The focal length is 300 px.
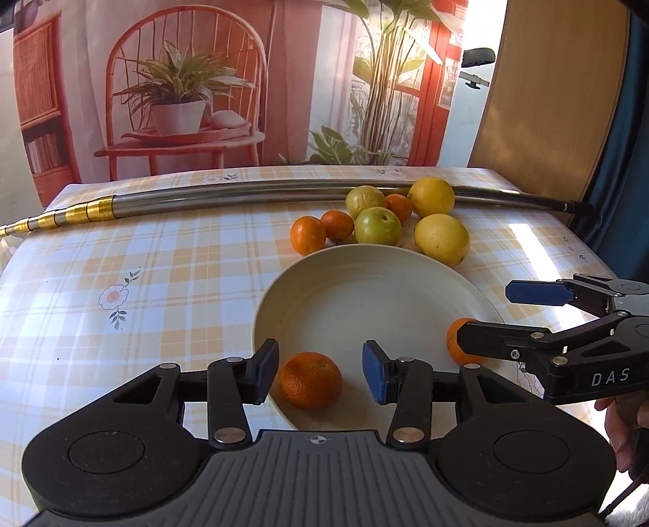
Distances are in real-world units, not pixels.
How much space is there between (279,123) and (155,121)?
31.7 centimetres

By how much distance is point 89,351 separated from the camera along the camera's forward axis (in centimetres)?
18.5

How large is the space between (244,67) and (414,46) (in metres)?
0.42

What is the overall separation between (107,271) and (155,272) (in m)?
0.06

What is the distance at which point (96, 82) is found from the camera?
473mm

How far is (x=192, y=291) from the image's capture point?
9.73 inches

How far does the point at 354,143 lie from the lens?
74.9cm

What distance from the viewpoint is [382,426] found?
17.4 centimetres

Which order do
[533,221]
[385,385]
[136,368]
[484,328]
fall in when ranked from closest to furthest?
[385,385], [484,328], [136,368], [533,221]

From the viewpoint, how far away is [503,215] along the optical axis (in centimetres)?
42.4

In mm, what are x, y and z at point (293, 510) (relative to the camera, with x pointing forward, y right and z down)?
(39, -4, 40)

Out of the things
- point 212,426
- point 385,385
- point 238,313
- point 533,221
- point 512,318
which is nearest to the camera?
point 212,426

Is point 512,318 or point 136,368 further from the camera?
point 512,318

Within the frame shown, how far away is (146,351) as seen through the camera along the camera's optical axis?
0.646 feet

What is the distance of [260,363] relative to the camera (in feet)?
0.36

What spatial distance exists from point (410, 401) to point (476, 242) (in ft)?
1.10

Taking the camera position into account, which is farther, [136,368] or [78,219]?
[78,219]

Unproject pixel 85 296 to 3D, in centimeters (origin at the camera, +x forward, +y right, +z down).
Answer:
(22.4, -22.0, 2.1)

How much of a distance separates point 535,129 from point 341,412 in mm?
731

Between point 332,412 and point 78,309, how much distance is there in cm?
23.8

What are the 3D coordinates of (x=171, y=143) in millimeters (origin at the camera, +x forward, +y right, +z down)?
(650, -373, -330)

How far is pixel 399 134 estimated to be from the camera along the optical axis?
2.418 feet

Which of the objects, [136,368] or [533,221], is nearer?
[136,368]
